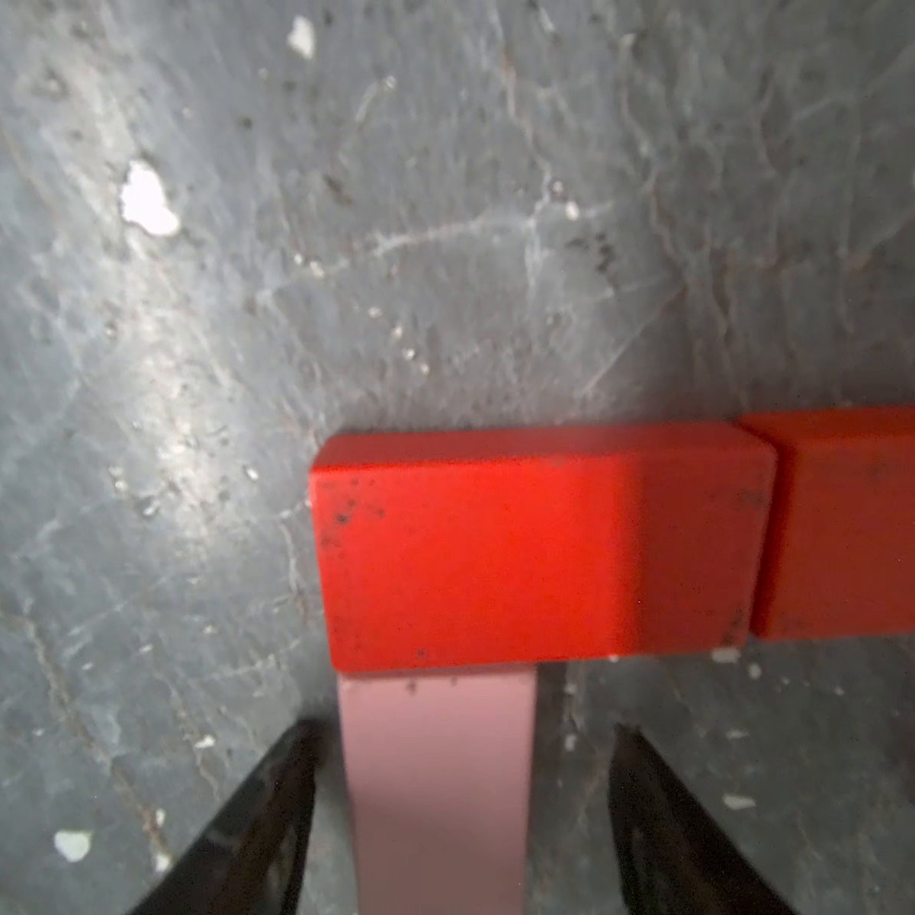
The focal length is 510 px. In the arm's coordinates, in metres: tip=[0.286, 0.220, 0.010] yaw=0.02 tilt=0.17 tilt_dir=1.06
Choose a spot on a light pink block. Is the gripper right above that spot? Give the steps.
Light pink block: at (436, 791)
Going straight down, the gripper lands at: (472, 751)
Error right in the picture ~ -0.007 m
Error up in the picture ~ 0.005 m (measured parallel to the ground, though from here the point appears below the landing spot)
Picture right, in the arm's axes = (cos(yaw), sin(yaw)) = (cos(0.02), sin(0.02)) = (1.000, 0.020)
Picture up, in the arm's axes = (-sin(yaw), cos(yaw)) = (-0.020, 1.000)
Move = error right * picture right + error up * picture up = -0.007 * (1.000, 0.020) + 0.005 * (-0.020, 1.000) = (-0.007, 0.005) m
Goal = tip + move = (0.286, 0.220) + (-0.007, 0.005) = (0.279, 0.225) m
Length of the move = sqrt((-0.007)**2 + 0.005**2) = 0.009 m
Lined up (within 0.02 m)? 0.009 < 0.02, so yes
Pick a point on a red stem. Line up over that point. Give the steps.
Red stem: at (539, 547)
Going straight down, the gripper lands at: (472, 751)
Error right in the picture ~ 0.008 m
Error up in the picture ~ 0.046 m
Picture right, in the arm's axes = (cos(yaw), sin(yaw)) = (cos(0.02), sin(0.02)) = (1.000, 0.020)
Picture up, in the arm's axes = (-sin(yaw), cos(yaw)) = (-0.020, 1.000)
Move = error right * picture right + error up * picture up = 0.008 * (1.000, 0.020) + 0.046 * (-0.020, 1.000) = (0.007, 0.046) m
Goal = tip + move = (0.286, 0.220) + (0.007, 0.046) = (0.293, 0.266) m
Length of the move = sqrt(0.007**2 + 0.046**2) = 0.047 m
Lined up before the move (within 0.02 m)? 0.047 >= 0.02, so no
